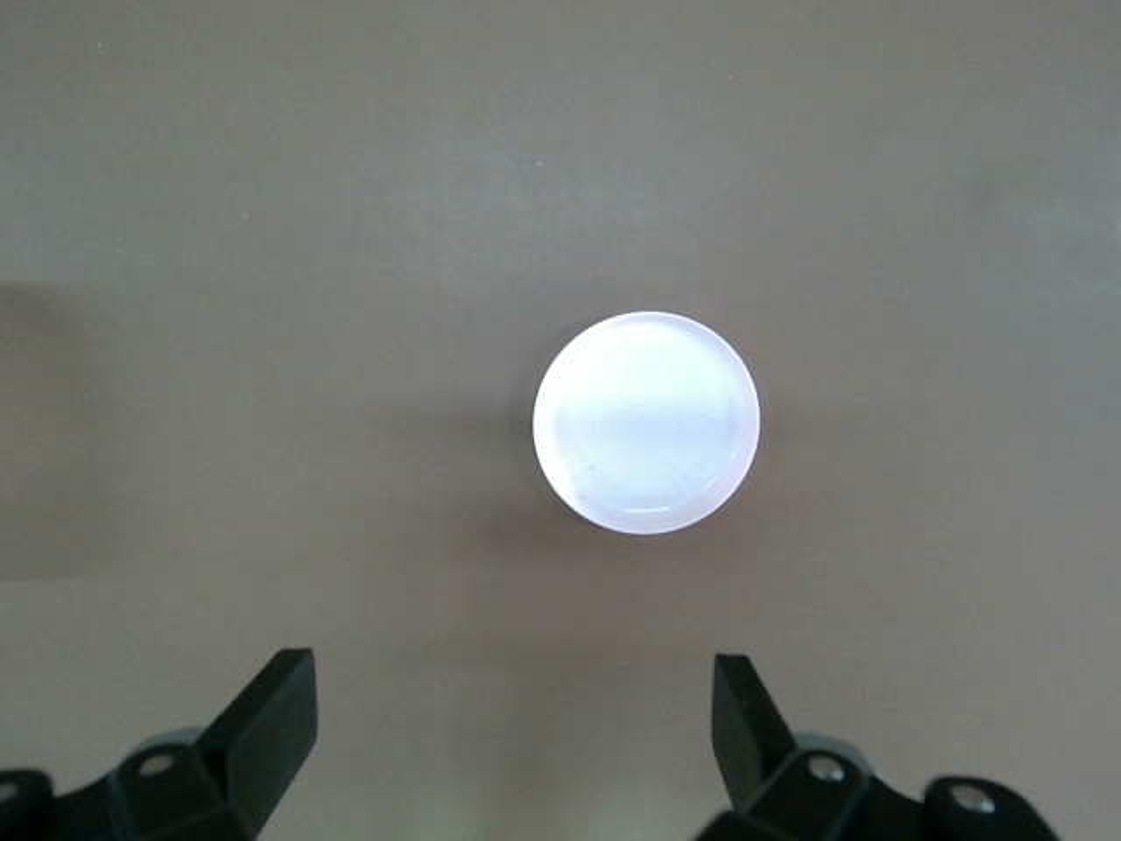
- Teleop here, how wide is the white plate so I can set the jaws?
A. 88 centimeters B. 40 centimeters C. 192 centimeters D. 18 centimeters
- D.
- What is the depth value of the white plate?
A. 329 centimeters B. 101 centimeters C. 56 centimeters D. 183 centimeters
- C.
